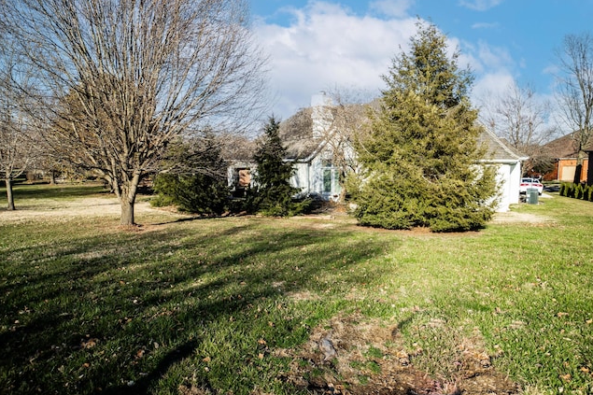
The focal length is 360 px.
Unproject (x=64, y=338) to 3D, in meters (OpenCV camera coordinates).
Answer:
(-2.61, 1.59, 4.09)

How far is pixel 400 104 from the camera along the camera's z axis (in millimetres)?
13017

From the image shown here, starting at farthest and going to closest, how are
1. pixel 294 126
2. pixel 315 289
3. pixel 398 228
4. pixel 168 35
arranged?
pixel 294 126 > pixel 398 228 > pixel 168 35 > pixel 315 289

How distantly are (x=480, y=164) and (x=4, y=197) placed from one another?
102ft

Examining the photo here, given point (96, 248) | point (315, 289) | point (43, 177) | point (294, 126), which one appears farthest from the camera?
point (43, 177)

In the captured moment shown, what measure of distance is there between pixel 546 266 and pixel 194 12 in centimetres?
1161

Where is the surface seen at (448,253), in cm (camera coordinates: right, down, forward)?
(371, 136, 884)

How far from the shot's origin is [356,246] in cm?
983

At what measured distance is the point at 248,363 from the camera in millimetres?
3708

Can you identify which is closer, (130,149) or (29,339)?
(29,339)

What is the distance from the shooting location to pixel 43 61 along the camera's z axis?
34.2 ft

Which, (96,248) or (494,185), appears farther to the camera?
(494,185)

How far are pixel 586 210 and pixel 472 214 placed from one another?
11919 millimetres

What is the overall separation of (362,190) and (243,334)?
9.36 meters

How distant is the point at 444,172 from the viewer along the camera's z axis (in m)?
12.5

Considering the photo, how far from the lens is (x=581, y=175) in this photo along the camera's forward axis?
39978 mm

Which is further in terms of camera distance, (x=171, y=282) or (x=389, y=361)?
(x=171, y=282)

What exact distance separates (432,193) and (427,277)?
592cm

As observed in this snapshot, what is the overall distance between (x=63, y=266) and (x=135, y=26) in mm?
7328

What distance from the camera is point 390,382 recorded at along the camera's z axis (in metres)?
3.56

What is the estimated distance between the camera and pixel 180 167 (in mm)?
12364

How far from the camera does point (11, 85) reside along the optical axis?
1005cm

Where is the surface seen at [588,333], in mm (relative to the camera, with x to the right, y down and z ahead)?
(3520, 1642, 4373)
